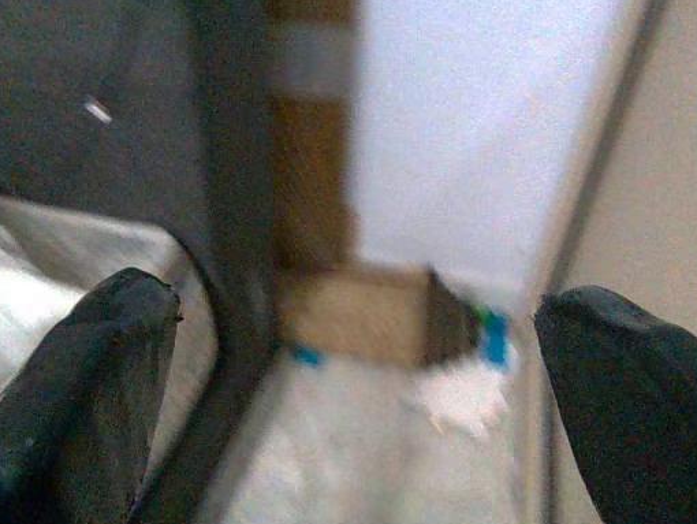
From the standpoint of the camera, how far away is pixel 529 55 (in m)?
0.899

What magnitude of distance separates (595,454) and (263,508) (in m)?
0.841

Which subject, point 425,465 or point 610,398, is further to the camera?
point 425,465

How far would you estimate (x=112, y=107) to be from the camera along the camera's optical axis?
2.021 ft

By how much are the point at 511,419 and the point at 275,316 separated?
0.447 m

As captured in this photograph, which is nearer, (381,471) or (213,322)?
(213,322)

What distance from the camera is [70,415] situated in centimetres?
5.9

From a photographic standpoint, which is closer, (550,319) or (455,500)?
(550,319)

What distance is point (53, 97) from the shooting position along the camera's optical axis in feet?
2.069

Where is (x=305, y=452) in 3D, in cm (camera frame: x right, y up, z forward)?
(-7.2, -31.3, 90.8)

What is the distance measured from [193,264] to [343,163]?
0.447 meters

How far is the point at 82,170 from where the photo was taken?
2.231 ft

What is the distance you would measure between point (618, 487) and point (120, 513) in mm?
71

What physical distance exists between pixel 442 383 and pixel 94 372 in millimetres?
1000

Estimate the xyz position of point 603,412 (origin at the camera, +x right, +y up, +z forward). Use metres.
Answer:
(0.037, -0.022, 0.084)

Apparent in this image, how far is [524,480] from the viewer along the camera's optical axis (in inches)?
33.60

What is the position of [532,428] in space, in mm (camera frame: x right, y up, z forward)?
(290, -265, 894)

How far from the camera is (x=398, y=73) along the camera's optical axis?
958mm

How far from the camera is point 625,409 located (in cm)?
7.8

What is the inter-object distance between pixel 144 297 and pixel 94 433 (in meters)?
0.027

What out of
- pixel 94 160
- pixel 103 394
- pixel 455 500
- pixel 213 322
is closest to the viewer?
pixel 103 394

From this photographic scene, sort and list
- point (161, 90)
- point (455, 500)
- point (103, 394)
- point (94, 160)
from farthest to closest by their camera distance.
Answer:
point (455, 500) → point (94, 160) → point (161, 90) → point (103, 394)

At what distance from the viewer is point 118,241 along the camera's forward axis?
67.2 centimetres
